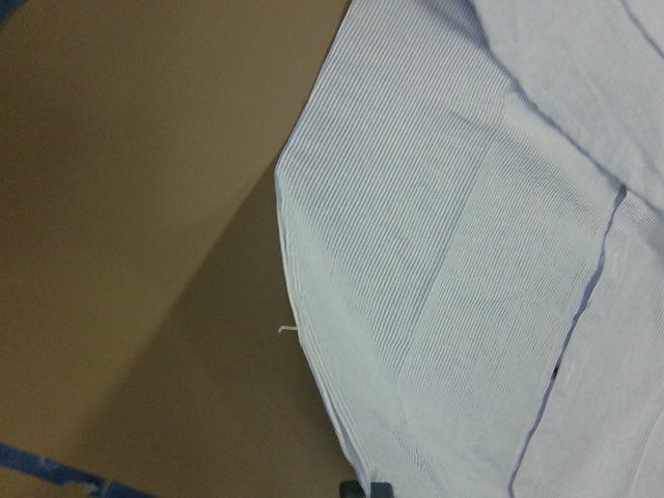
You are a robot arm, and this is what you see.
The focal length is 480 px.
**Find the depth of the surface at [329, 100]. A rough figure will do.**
Seen from the camera, the surface at [329, 100] lies at a depth of 12 inches.

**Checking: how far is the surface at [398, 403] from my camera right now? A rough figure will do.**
The surface at [398, 403] is at a depth of 12 inches.

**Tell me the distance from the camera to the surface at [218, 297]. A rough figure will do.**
Relative to the camera, the surface at [218, 297] sits at a depth of 11 inches.

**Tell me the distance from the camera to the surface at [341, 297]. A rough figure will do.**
The range from the camera to the surface at [341, 297] is 12 inches.

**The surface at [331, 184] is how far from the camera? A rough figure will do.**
The camera sees the surface at [331, 184] at a depth of 12 inches.

